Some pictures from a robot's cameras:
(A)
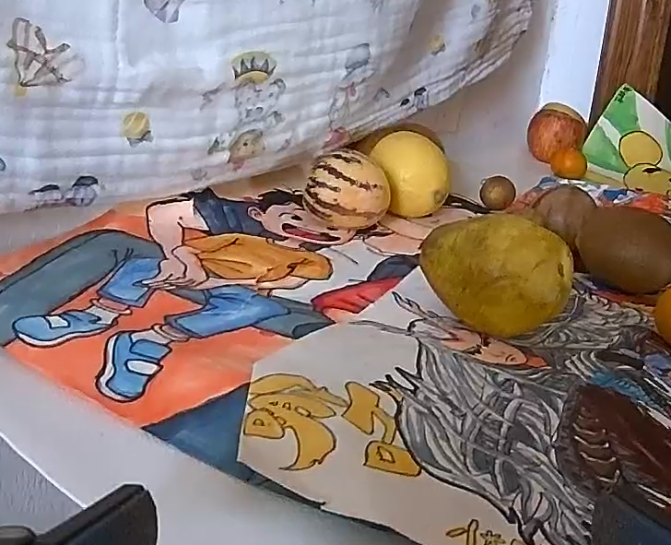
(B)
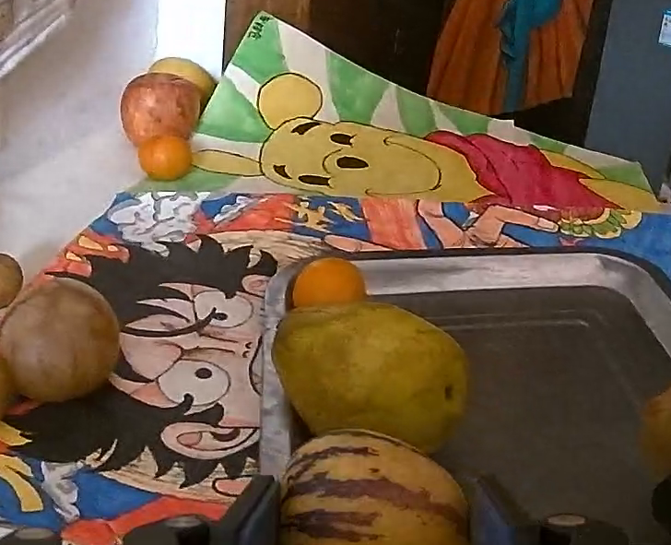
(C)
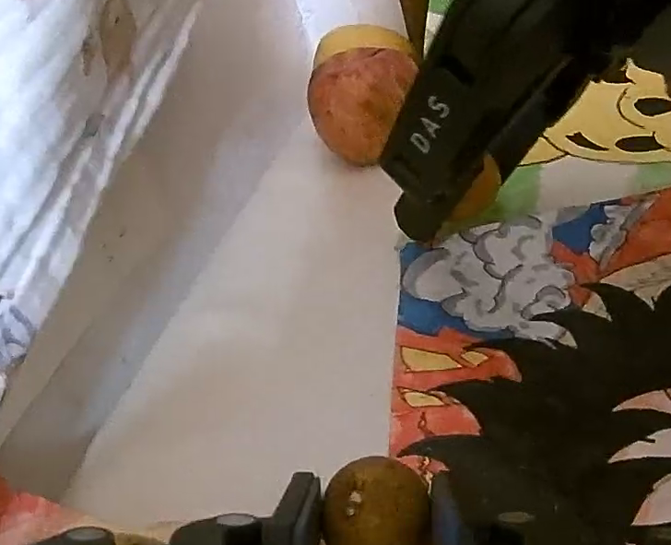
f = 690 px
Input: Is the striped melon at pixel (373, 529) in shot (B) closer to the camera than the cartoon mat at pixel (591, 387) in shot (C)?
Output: Yes
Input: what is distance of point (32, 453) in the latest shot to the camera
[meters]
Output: Approximately 0.200 metres
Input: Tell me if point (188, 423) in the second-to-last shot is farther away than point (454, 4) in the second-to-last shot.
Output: No
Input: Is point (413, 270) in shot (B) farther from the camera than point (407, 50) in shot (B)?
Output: No
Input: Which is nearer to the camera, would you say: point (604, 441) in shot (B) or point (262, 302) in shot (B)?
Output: Point (604, 441) in shot (B)
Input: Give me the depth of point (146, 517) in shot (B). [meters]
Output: Approximately 0.204 metres
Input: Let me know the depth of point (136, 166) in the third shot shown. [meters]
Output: Approximately 0.268 metres
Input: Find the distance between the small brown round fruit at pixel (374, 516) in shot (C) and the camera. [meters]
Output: Approximately 0.132 metres
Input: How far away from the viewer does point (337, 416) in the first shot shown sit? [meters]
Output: Approximately 0.214 metres
